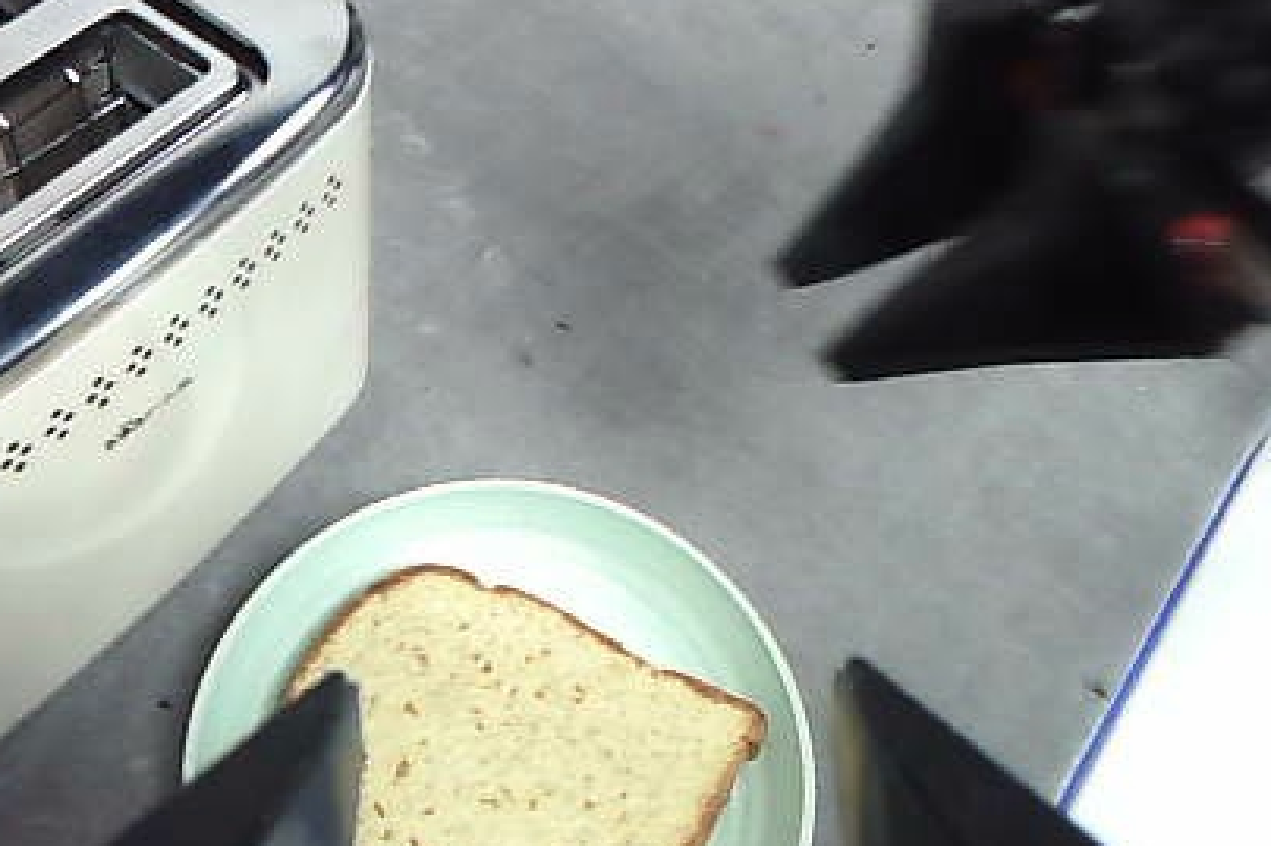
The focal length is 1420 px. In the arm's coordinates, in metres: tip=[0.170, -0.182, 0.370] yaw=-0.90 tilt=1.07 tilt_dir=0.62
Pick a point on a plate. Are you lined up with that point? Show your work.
Plate: at (608, 539)
Spot straight below the gripper: below the image
Error right in the image ≈ 0.031 m
Error up in the image ≈ 0.241 m
Image right, in the arm's axes = (cos(yaw), sin(yaw)) = (cos(-0.90), sin(-0.90)) = (0.622, -0.783)
Image up, in the arm's axes = (-sin(yaw), cos(yaw)) = (0.783, 0.622)
Move = error right * image right + error up * image up = 0.031 * (0.622, -0.783) + 0.241 * (0.783, 0.622) = (0.208, 0.126) m
New position = tip + move = (0.170, -0.182) + (0.208, 0.126) = (0.378, -0.056) m
Distance to move = sqrt(0.208^2 + 0.126^2) = 0.243 m
Lined up (within 0.02 m)? 0.243 >= 0.02, so no
